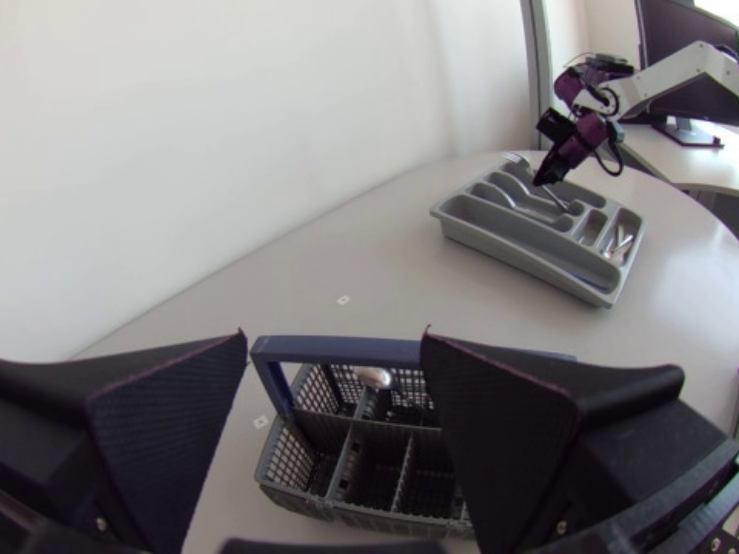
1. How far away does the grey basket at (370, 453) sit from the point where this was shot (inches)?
about 11.9 in
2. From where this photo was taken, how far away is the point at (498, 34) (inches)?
about 36.5 in
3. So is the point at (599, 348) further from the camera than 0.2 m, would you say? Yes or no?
yes
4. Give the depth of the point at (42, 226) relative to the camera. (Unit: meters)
about 0.410 m
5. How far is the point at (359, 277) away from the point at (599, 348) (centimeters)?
about 40.0 cm
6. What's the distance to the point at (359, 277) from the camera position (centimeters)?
about 59.5 cm
